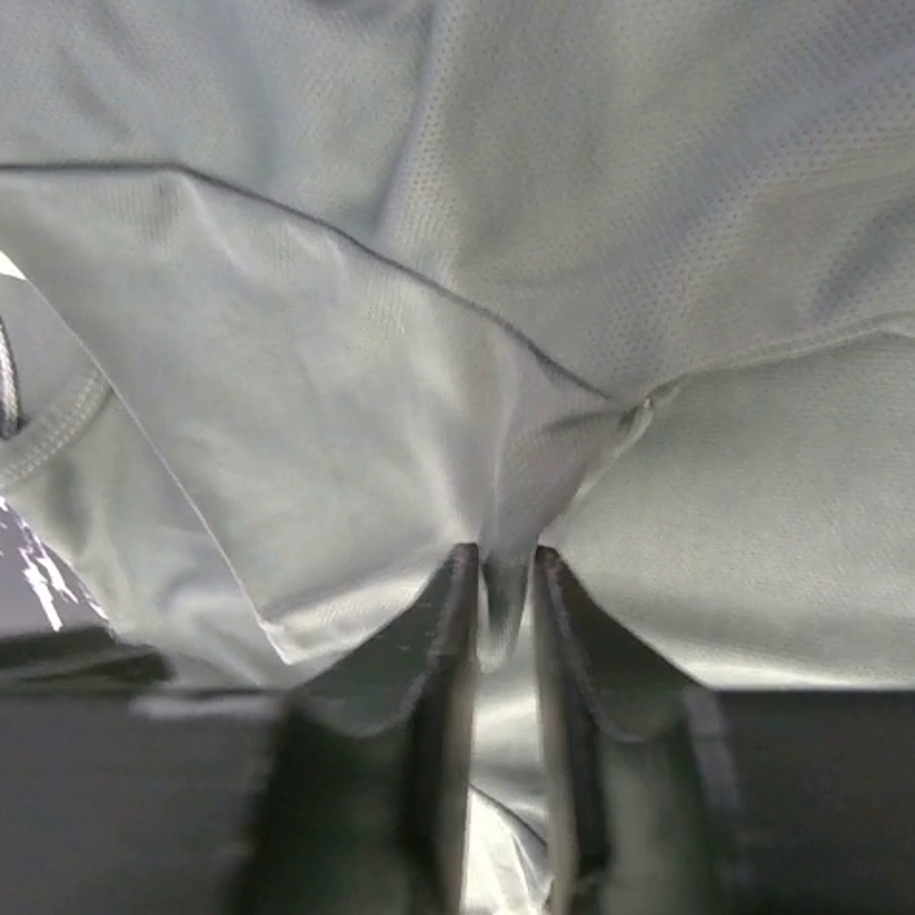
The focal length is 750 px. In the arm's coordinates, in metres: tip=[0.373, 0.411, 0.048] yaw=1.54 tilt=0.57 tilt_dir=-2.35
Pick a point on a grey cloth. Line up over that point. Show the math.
Grey cloth: at (715, 296)
Going straight down, the gripper lands at: (503, 562)
Offset right in the picture ~ 0.031 m
Offset up in the picture ~ 0.052 m
Picture right, in the arm's axes = (cos(yaw), sin(yaw)) = (cos(1.54), sin(1.54)) = (0.031, 1.000)
Picture up, in the arm's axes = (-sin(yaw), cos(yaw)) = (-1.000, 0.031)
Move = offset right * picture right + offset up * picture up = 0.031 * (0.031, 1.000) + 0.052 * (-1.000, 0.031) = (-0.051, 0.033) m
New position = tip + move = (0.373, 0.411) + (-0.051, 0.033) = (0.322, 0.444) m
Length of the move = sqrt((-0.051)**2 + 0.033**2) = 0.061 m
Lined up before the move (within 0.02 m)? 0.061 >= 0.02, so no
